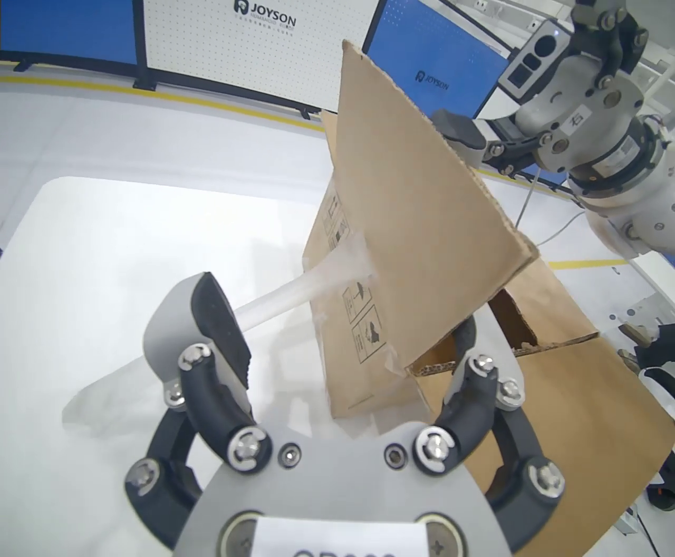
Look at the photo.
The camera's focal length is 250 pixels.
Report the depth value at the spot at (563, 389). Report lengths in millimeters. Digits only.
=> 211
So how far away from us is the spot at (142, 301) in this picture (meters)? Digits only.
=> 0.282
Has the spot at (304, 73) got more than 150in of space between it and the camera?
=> no
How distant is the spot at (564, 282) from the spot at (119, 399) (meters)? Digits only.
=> 2.861
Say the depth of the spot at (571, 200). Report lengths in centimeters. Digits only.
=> 417.3
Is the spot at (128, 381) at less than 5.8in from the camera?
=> no
